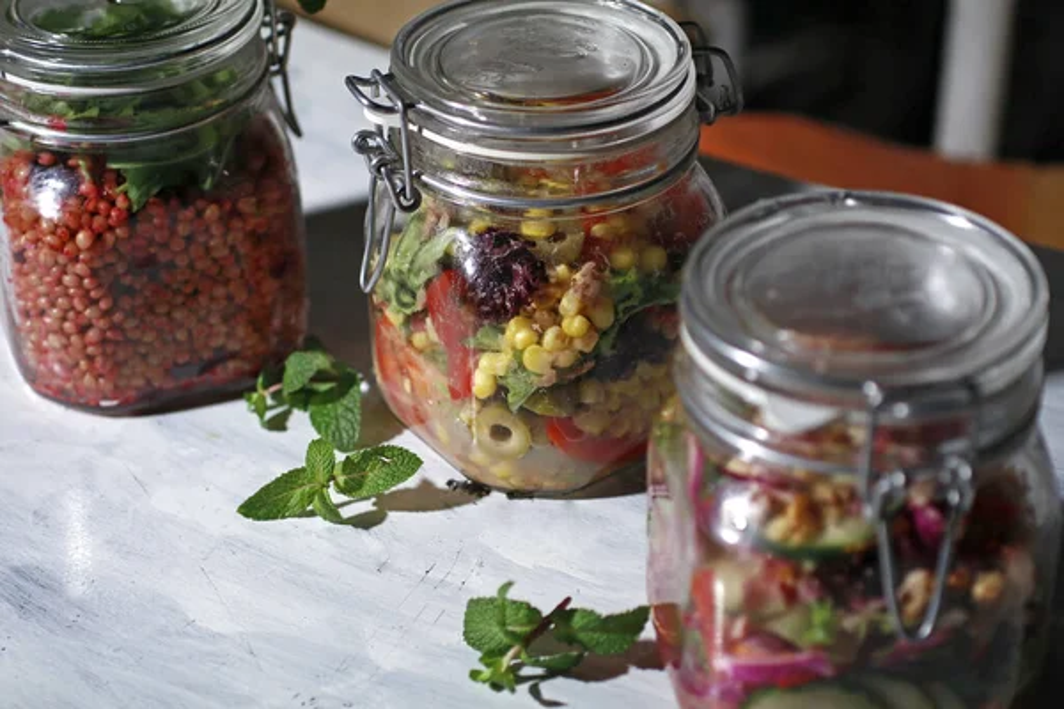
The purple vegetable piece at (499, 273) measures one inch across.
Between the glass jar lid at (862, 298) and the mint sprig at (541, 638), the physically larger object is the glass jar lid.
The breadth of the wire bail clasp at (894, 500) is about one inch.
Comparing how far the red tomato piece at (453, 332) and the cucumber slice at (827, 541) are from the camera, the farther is the red tomato piece.
